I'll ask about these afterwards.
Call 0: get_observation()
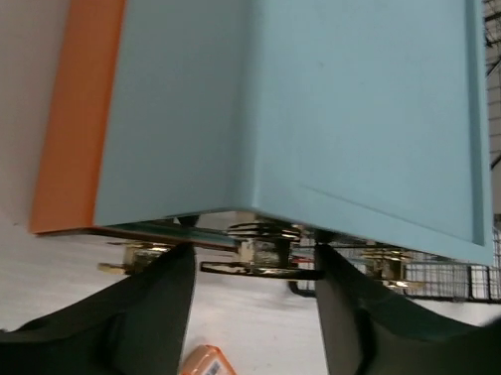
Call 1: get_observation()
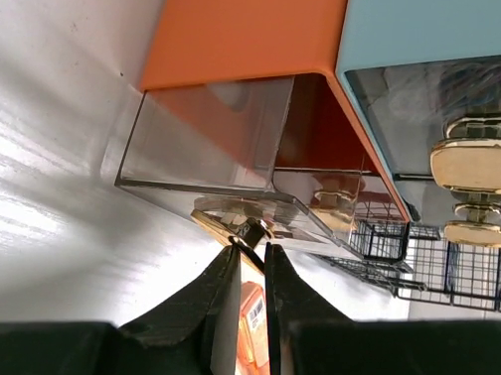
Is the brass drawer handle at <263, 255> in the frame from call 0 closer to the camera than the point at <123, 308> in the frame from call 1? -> Yes
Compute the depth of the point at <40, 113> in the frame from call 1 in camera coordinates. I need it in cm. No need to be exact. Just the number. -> 12
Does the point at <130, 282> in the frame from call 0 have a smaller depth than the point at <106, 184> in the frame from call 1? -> Yes
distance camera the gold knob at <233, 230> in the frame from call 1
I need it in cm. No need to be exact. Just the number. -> 14
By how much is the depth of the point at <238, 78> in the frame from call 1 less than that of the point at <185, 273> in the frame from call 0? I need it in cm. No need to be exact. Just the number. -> 2
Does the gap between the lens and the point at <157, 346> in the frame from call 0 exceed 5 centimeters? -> Yes
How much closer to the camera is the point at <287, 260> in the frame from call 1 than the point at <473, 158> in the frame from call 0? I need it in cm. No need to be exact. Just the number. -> 6
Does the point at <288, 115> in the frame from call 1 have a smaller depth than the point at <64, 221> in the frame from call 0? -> Yes
